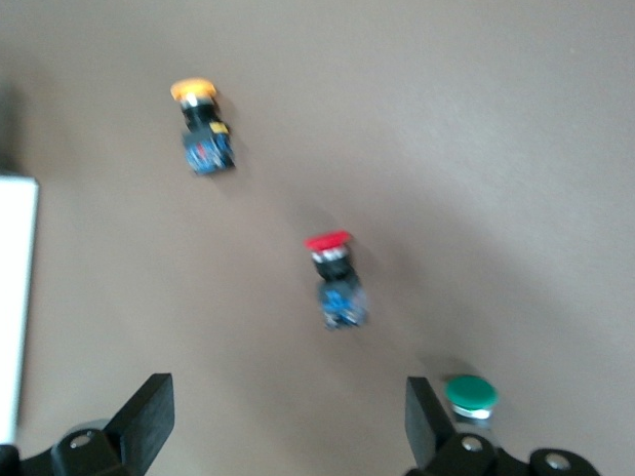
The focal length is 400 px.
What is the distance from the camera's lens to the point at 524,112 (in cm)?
29.8

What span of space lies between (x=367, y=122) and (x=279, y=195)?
103 millimetres

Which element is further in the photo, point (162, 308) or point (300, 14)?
point (162, 308)

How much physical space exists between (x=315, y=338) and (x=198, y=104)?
0.786 feet

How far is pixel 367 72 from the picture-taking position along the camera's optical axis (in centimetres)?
33.2

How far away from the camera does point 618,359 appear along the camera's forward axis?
296 mm

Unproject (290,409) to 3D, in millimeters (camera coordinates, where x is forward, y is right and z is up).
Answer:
(392, -27, -171)

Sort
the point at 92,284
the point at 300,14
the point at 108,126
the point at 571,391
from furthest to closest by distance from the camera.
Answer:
the point at 92,284 > the point at 108,126 > the point at 300,14 > the point at 571,391

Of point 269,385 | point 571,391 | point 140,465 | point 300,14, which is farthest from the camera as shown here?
point 269,385

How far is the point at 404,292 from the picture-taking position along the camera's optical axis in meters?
0.34

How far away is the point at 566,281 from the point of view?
30.1 centimetres

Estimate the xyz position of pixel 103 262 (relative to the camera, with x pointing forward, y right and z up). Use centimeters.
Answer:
(45.0, -24.4, -2.7)

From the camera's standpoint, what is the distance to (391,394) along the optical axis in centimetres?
35.7

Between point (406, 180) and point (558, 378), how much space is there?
0.653 feet

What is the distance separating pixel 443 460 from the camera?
0.10 m

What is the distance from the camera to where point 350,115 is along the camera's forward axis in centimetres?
34.1

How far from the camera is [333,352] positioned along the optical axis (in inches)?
14.56

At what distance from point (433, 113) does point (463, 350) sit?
198 millimetres

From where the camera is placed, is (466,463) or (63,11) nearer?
(466,463)

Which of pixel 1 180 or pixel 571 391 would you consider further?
pixel 1 180

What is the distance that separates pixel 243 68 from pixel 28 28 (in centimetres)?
28.0

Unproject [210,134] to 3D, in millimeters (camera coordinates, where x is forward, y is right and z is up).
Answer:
(355, -95, 92)

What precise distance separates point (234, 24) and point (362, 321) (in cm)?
29.7
